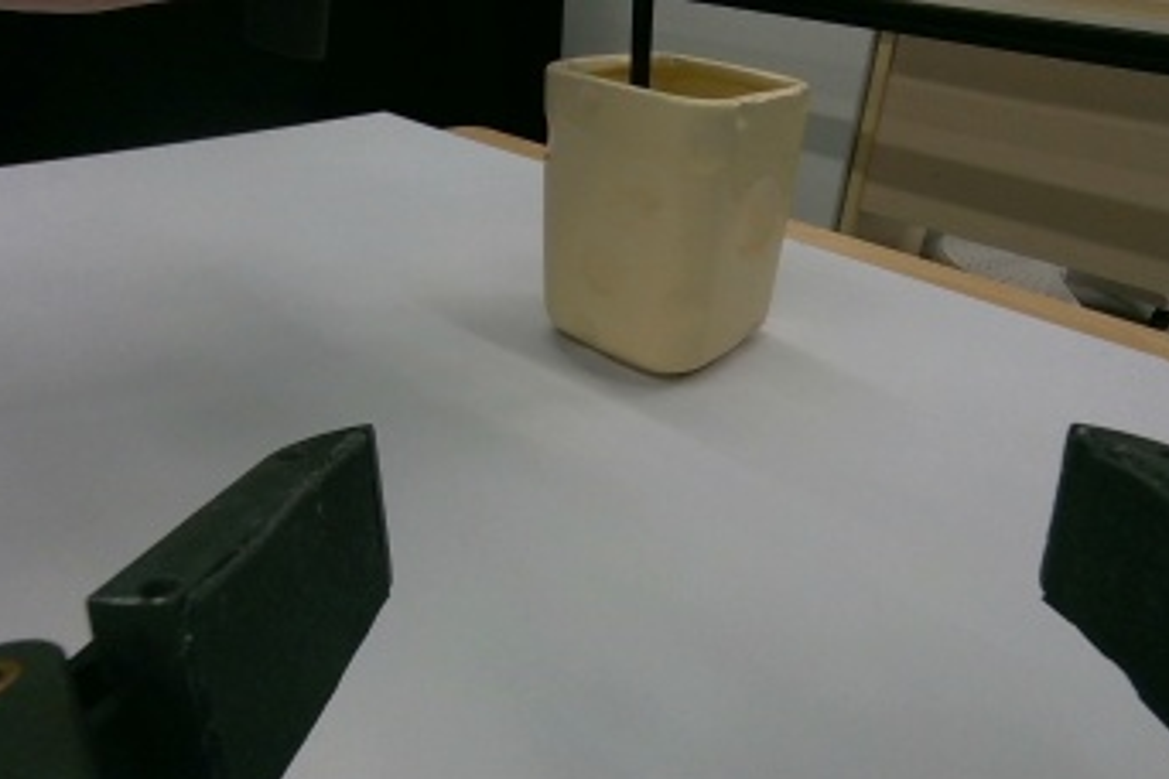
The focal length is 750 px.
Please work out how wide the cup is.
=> 9.5 cm
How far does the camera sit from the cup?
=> 25.9 cm
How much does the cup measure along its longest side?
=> 13.9 cm
